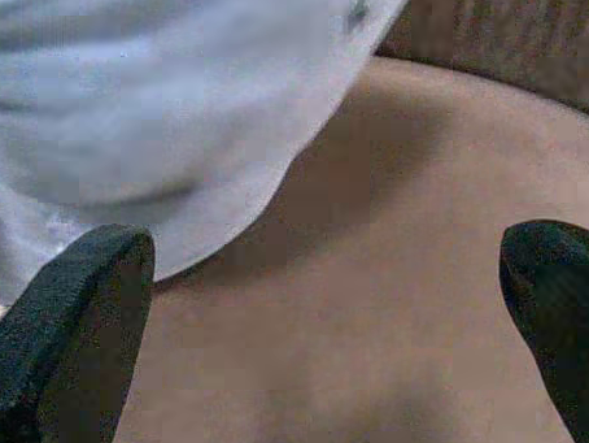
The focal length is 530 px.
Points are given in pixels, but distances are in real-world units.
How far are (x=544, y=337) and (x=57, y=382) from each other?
0.08 m

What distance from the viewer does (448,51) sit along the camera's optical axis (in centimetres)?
56.4

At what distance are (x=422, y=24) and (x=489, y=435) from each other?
39.6cm

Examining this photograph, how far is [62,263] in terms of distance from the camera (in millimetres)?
80

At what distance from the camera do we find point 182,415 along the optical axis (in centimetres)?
36.5

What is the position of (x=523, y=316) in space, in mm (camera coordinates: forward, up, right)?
(99, -17, 42)

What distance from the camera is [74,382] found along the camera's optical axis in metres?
0.07

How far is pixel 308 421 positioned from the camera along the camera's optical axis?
360 mm

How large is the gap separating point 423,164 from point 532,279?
407 millimetres

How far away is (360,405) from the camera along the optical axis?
36.4 centimetres

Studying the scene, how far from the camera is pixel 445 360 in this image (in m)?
0.38

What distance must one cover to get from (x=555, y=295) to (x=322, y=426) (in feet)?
0.98

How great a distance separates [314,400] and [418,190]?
0.676 ft

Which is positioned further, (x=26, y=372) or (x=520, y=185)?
(x=520, y=185)

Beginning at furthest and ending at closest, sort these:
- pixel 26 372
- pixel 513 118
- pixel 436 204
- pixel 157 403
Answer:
pixel 513 118 → pixel 436 204 → pixel 157 403 → pixel 26 372

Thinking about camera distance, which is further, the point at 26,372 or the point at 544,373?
the point at 544,373

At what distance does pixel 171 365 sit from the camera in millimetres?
378

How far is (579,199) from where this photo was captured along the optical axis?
49.2 centimetres

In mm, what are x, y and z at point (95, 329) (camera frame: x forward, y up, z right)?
(74, -15, -28)

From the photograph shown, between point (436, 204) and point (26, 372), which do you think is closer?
point (26, 372)

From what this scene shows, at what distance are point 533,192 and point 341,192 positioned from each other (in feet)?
0.60

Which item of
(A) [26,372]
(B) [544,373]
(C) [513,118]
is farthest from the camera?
(C) [513,118]

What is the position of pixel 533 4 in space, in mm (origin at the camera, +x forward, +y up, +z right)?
(506, 212, 234)
